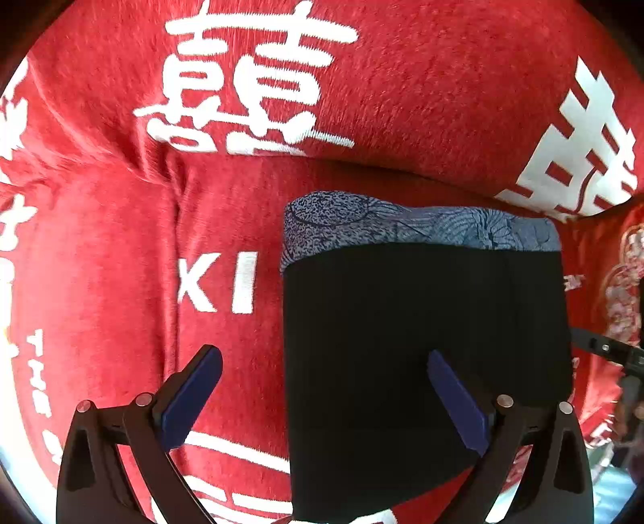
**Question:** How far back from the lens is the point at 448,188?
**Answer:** Estimated at 230 millimeters.

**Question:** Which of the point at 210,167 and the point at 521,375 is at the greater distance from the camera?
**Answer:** The point at 210,167 is further away.

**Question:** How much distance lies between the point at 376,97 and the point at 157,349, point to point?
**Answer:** roughly 265 millimeters

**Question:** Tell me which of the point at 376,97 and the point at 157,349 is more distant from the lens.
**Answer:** That's the point at 157,349.

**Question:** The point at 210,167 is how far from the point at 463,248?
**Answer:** Estimated: 229 millimeters.

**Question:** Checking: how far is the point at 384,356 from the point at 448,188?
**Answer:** Around 206 millimeters.

